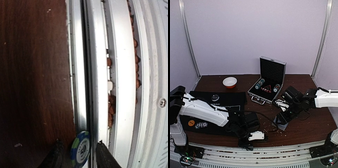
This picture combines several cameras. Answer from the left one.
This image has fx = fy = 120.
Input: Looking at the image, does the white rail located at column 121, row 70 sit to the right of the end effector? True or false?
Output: True
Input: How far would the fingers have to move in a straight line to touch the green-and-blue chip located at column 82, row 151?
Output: 0.8 centimeters
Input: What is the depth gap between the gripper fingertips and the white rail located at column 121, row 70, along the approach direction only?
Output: 3.2 centimeters
